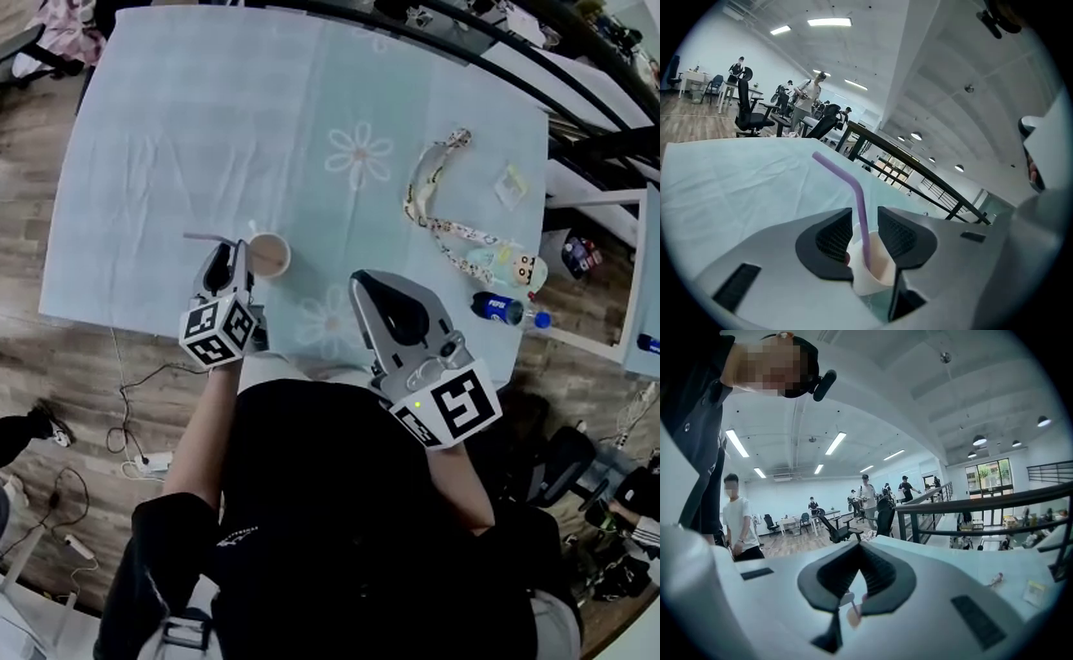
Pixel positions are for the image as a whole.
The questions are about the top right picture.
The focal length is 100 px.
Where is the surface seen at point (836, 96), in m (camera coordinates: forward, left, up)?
(4.728, 1.587, 3.662)

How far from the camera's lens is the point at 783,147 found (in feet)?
1.14

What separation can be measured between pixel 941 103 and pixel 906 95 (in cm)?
155.5

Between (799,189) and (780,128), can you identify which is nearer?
(799,189)

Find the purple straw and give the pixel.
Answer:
(858, 200)

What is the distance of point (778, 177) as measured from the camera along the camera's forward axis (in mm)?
219

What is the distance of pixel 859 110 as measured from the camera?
4.91m

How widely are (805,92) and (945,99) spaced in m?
4.18

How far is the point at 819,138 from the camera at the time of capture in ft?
3.99

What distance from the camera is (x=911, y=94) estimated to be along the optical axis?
134.99 inches

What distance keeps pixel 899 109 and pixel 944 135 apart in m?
3.02

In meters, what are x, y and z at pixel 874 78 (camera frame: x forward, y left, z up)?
(3.735, -0.448, 3.884)

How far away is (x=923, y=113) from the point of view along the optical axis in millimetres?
4135

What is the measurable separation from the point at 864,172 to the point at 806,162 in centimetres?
38.5

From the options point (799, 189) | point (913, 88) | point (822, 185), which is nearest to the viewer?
point (799, 189)

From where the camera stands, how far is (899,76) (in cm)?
128.2

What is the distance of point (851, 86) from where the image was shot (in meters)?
4.58

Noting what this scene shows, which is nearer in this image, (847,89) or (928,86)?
(928,86)
